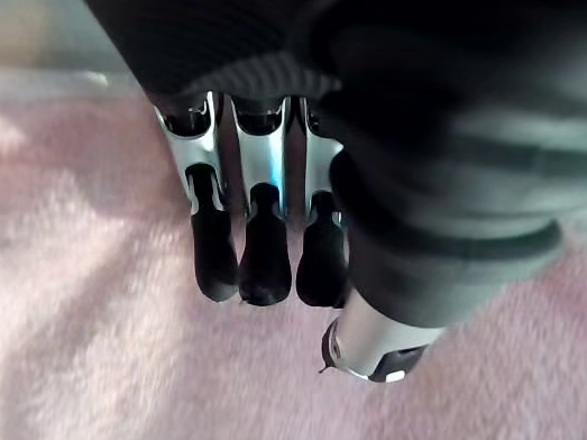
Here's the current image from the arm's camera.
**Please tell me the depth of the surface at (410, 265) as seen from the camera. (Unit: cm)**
5.4 centimetres

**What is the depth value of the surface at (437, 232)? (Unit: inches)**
1.9 inches

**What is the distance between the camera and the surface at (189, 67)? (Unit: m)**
0.100 metres

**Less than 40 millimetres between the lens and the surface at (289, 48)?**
no

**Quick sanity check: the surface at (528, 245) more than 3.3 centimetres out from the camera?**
yes

